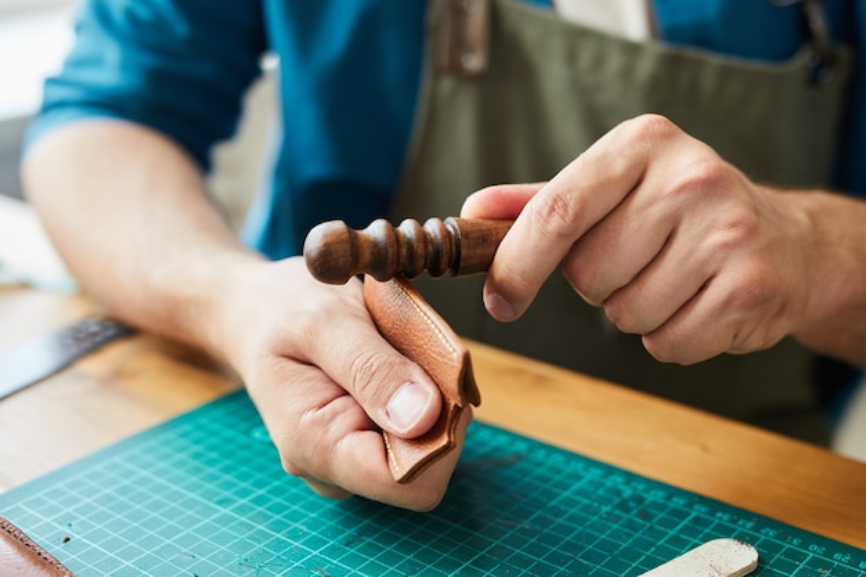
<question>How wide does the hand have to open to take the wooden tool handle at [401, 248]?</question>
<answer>0.021 m</answer>
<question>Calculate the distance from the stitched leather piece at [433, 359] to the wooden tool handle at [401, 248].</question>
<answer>0.047 m</answer>
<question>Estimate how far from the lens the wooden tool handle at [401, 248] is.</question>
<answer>0.612 m</answer>
